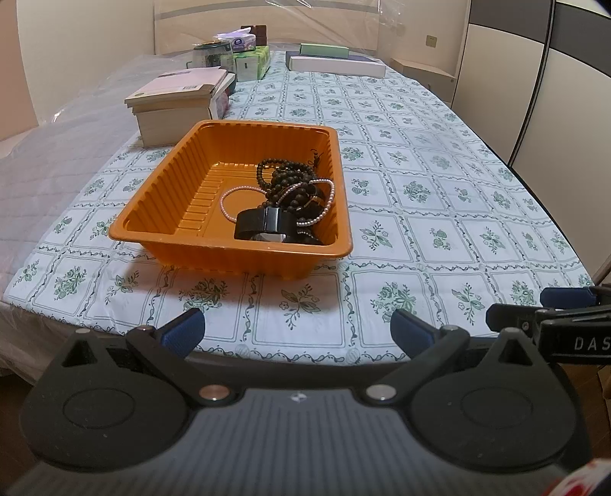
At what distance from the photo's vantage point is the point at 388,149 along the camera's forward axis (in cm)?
48.9

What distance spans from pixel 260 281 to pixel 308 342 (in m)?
0.076

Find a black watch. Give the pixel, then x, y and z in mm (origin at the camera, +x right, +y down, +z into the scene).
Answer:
(264, 225), at (-30, -14, 246)

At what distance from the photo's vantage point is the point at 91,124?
1.993 feet

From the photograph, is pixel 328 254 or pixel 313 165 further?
pixel 313 165

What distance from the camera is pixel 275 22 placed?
1.502 meters

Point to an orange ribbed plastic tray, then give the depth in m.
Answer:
[160,191], 0.282 m

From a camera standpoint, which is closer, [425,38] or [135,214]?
[135,214]

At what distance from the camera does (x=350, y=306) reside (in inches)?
9.67

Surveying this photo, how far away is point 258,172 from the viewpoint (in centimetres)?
39.6

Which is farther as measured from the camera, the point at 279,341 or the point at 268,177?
the point at 268,177

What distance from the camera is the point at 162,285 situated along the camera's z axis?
248 millimetres

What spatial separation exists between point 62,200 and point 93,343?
0.474 meters

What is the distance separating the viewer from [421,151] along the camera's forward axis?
49.6cm

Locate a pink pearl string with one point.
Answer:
[244,191]

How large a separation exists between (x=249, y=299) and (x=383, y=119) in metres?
0.554

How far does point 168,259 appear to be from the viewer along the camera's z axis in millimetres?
249

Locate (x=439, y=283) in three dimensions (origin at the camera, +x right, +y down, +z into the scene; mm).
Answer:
(148, 44, 270)

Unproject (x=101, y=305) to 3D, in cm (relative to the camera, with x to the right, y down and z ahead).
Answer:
(-19.2, 6.1, 22.3)

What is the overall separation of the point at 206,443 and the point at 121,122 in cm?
79.4
